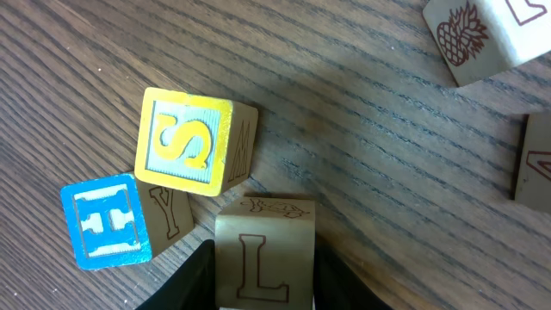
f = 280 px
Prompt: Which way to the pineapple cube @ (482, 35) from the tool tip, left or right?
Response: right

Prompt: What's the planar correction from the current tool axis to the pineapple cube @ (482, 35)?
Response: right by 5.6 centimetres, then up by 6.9 centimetres

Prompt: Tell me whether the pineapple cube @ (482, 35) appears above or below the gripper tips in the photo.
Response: above

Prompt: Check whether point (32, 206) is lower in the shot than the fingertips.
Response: no

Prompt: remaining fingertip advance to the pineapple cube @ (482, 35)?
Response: around 0.9 centimetres

